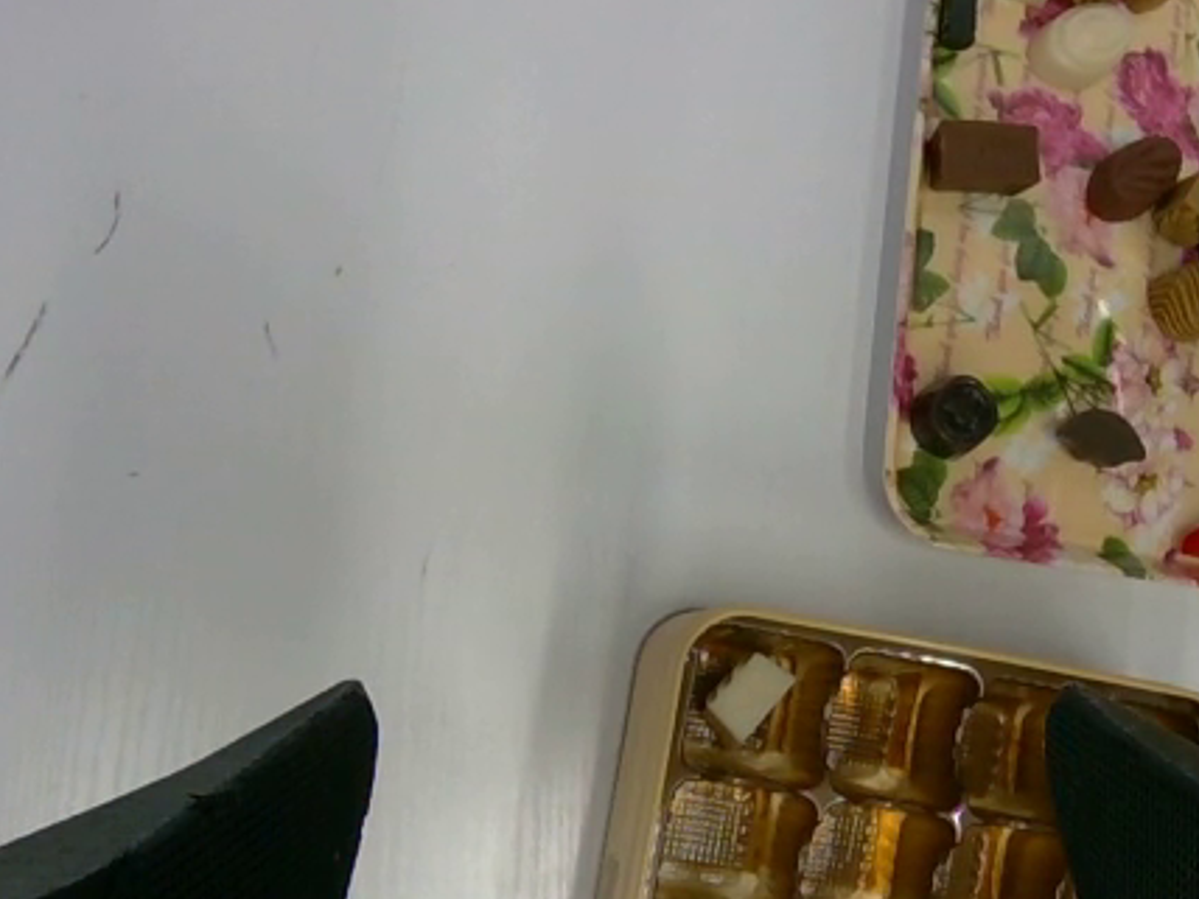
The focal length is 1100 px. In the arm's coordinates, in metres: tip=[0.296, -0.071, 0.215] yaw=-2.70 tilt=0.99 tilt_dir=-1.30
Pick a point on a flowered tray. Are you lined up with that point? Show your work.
Flowered tray: pixel (1021, 292)
Where the gripper would land if lowered straight down: (553, 700)
Offset right in the image ≈ 0.159 m
Offset up in the image ≈ 0.140 m
Image right, in the arm's axes = (cos(yaw), sin(yaw)) = (cos(-2.70), sin(-2.70)) = (-0.904, -0.427)
Image up, in the arm's axes = (-sin(yaw), cos(yaw)) = (0.427, -0.904)
Move = offset right × image right + offset up × image up = 0.159 × (-0.904, -0.427) + 0.140 × (0.427, -0.904) = (-0.084, -0.194) m
New position = tip + move = (0.296, -0.071) + (-0.084, -0.194) = (0.212, -0.265) m
Distance to move = √((-0.084)² + (-0.194)²) = 0.211 m
Lined up (within 0.02 m)? 0.211 ≥ 0.02, so no
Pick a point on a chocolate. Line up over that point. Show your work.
Chocolate: pixel (970, 158)
Where the gripper would land if lowered straight down: (553, 700)
Offset right in the image ≈ 0.134 m
Offset up in the image ≈ 0.180 m
Image right, in the arm's axes = (cos(yaw), sin(yaw)) = (cos(-2.70), sin(-2.70)) = (-0.904, -0.427)
Image up, in the arm's axes = (-sin(yaw), cos(yaw)) = (0.427, -0.904)
Move = offset right × image right + offset up × image up = 0.134 × (-0.904, -0.427) + 0.180 × (0.427, -0.904) = (-0.044, -0.220) m
New position = tip + move = (0.296, -0.071) + (-0.044, -0.220) = (0.252, -0.291) m
Distance to move = √((-0.044)² + (-0.220)²) = 0.224 m
Lined up before moving (within 0.02 m)? 0.224 ≥ 0.02, so no
